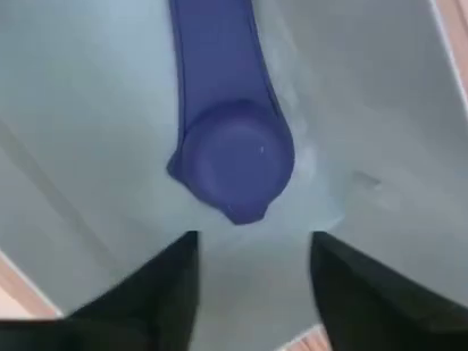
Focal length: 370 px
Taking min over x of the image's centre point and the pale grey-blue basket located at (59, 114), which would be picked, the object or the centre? The object
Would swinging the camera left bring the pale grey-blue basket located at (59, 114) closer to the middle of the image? Yes
